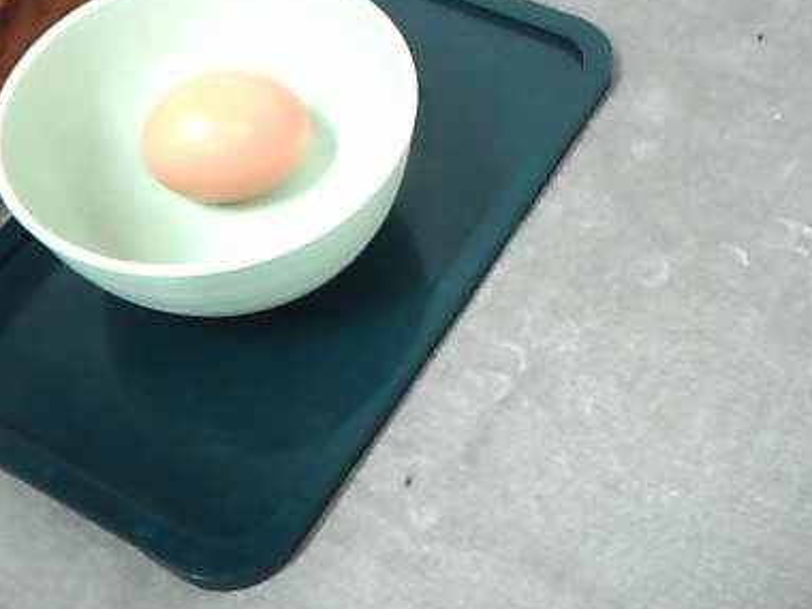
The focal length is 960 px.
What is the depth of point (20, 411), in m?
0.322
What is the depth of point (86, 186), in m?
0.334
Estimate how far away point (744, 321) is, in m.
0.331
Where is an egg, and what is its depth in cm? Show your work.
Location: (225, 135)
Opposite edges: (152, 173), (299, 100)
Size in the image = √((299 - 152)² + (173 - 100)²) = 164 px
Physical size ≈ 5.8 cm
Distance from the camera = focal length · physical size / size in the image = 960 · 5.8 / 164 = 34.0 cm
